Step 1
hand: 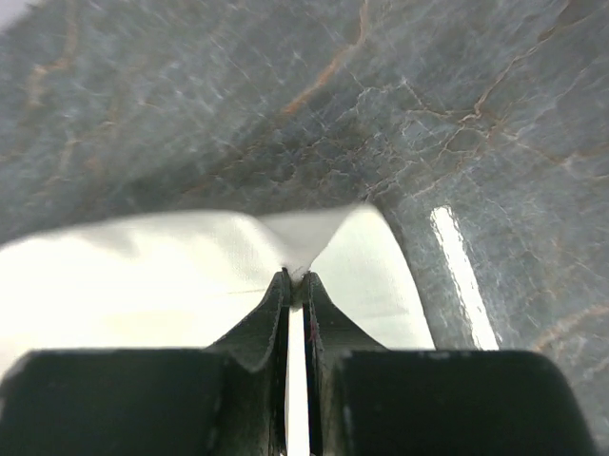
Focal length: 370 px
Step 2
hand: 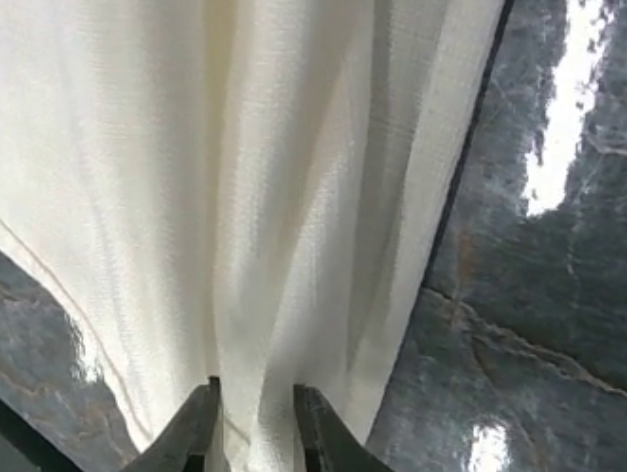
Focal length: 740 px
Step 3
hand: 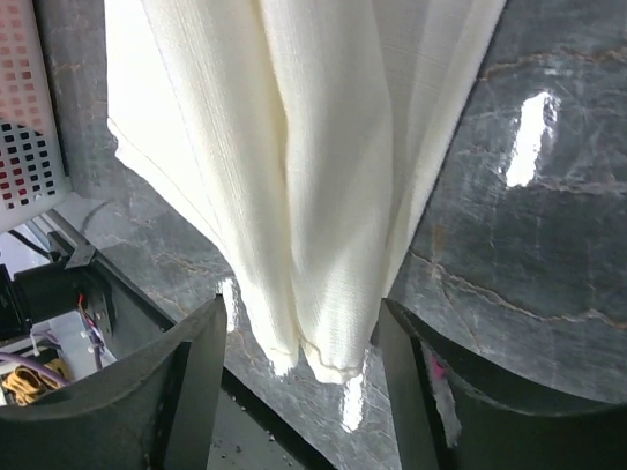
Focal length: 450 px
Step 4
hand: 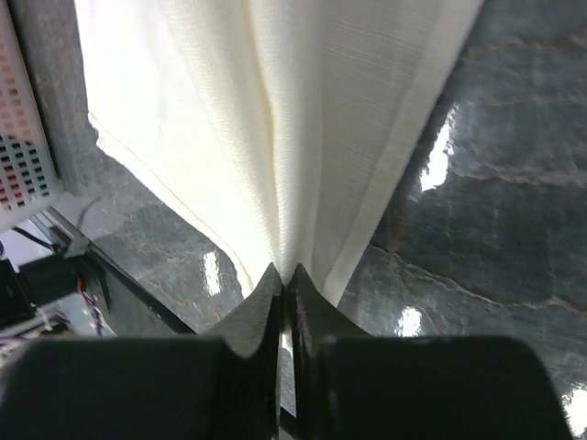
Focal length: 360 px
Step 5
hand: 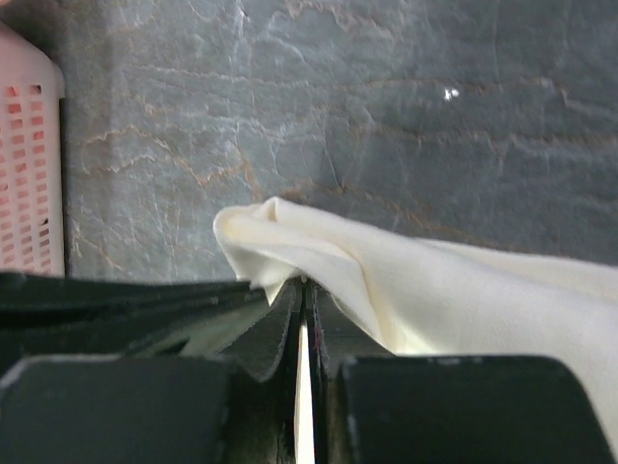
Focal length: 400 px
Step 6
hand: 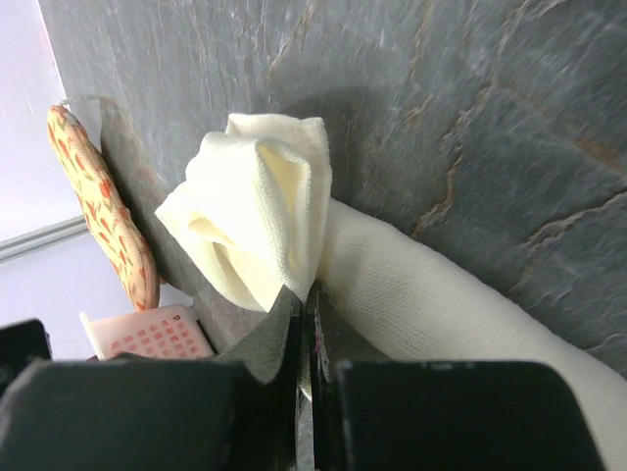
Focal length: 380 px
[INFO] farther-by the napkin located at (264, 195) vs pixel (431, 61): 29 millimeters
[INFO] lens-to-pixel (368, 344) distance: 87 millimeters
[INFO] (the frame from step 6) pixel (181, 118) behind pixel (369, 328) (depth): 119 millimeters
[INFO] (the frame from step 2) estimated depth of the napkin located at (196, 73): 168 millimeters
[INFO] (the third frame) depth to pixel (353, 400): 214 millimeters
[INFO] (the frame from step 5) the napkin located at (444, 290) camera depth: 130 millimeters
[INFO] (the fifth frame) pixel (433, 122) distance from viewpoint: 126 millimeters
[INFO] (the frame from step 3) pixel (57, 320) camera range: 754 millimeters
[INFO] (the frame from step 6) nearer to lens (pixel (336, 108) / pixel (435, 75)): Pixel (435, 75)
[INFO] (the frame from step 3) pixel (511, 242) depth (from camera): 137 millimeters
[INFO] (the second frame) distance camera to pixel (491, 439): 144 millimeters
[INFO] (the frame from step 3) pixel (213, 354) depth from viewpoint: 129 millimeters
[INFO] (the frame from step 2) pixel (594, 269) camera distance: 121 millimeters
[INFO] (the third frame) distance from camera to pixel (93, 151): 395 millimeters
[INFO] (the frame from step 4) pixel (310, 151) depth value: 137 millimeters
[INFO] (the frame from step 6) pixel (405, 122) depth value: 114 millimeters
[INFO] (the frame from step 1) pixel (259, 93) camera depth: 283 millimeters
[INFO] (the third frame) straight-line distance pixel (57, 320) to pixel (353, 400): 710 millimeters
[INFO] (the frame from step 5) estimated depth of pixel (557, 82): 103 millimeters
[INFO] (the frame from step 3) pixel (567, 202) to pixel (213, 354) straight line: 107 millimeters
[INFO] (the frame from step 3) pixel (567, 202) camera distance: 122 millimeters
